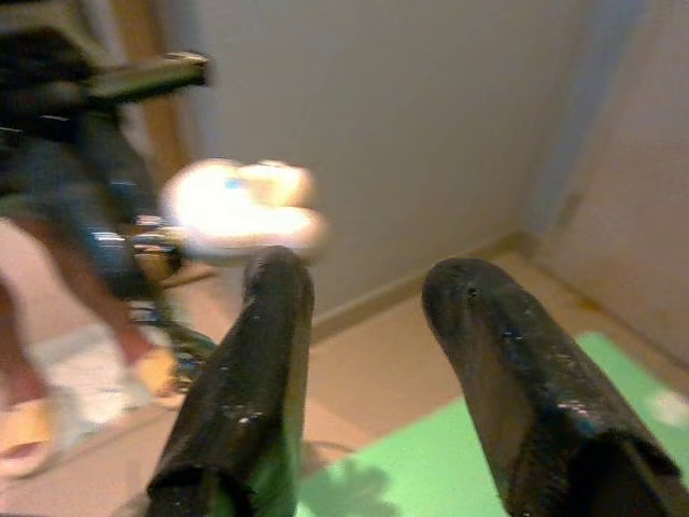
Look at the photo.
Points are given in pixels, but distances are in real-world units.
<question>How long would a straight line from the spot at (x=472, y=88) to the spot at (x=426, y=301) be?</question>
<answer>Around 85.0 centimeters</answer>
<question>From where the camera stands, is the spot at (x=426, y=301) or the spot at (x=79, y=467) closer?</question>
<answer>The spot at (x=426, y=301)</answer>
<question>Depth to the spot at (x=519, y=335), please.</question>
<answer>Around 6.8 centimeters</answer>
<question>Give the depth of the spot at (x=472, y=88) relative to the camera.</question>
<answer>Around 85.1 centimeters</answer>
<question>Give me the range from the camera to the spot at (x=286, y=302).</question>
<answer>Around 7.8 centimeters</answer>
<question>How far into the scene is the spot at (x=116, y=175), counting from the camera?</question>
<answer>Around 13.3 centimeters</answer>
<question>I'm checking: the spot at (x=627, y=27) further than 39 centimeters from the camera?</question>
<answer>Yes</answer>
